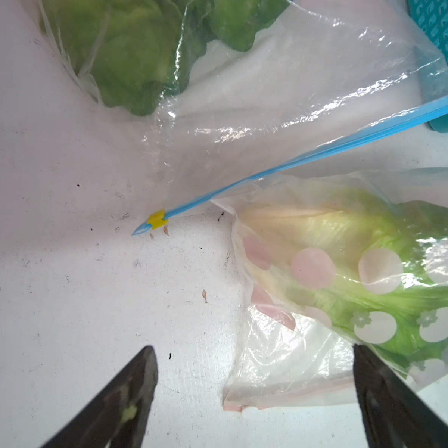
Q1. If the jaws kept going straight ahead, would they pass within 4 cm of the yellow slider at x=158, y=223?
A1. no

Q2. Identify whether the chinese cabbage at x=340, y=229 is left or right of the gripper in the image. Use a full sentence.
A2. To grasp the chinese cabbage at x=340, y=229, the jaws have to slide right.

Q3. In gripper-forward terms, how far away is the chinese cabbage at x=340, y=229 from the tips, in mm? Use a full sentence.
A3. The remaining forward travel before the fingers are even with the chinese cabbage at x=340, y=229 is 68 mm.

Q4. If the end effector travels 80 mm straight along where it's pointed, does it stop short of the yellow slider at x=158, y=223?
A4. yes

